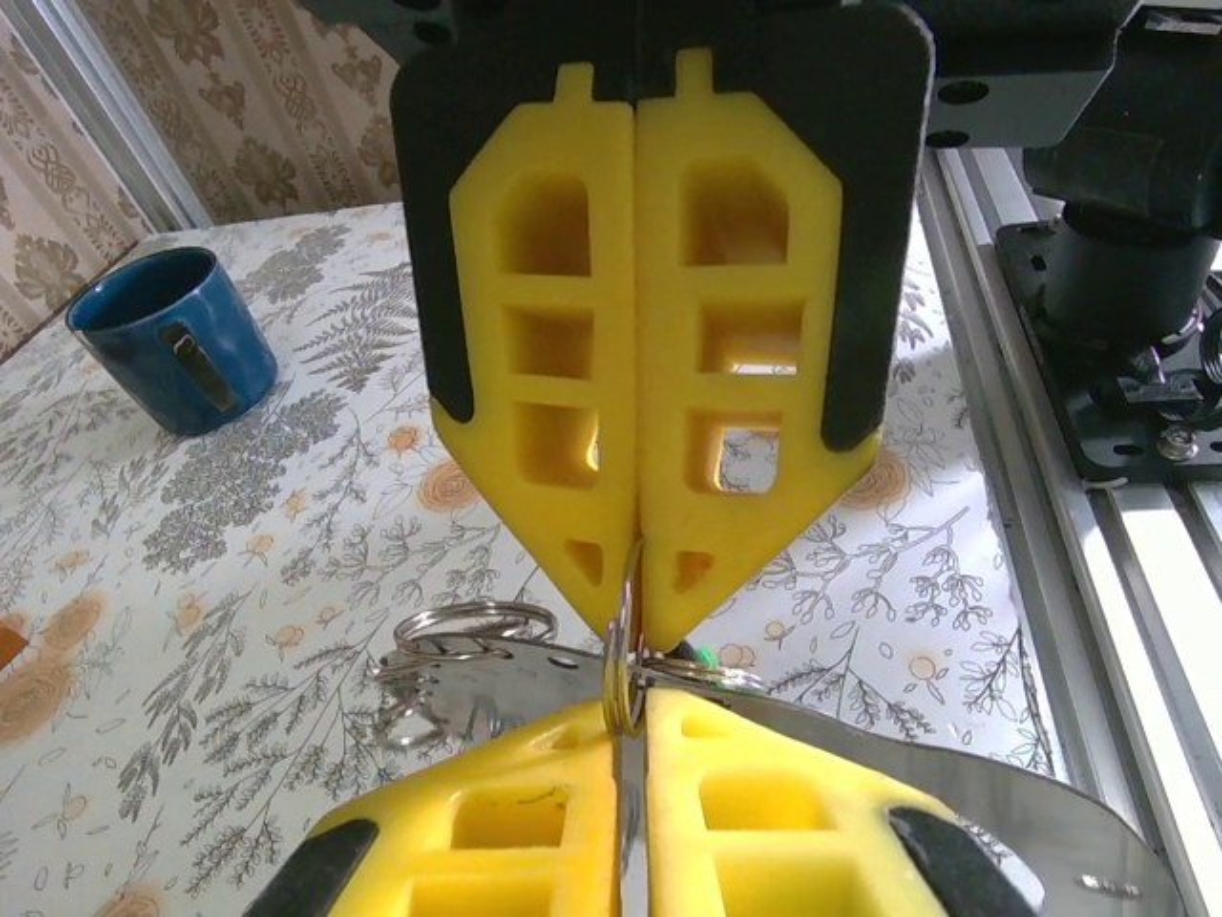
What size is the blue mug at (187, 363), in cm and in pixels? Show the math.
Real span ≈ 11.7 cm
Edges: (126, 266), (224, 423)
Apparent span = √((224 - 126)² + (423 - 266)²) = 185 px
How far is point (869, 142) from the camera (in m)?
0.069
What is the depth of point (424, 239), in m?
0.084
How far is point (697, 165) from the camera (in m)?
0.074
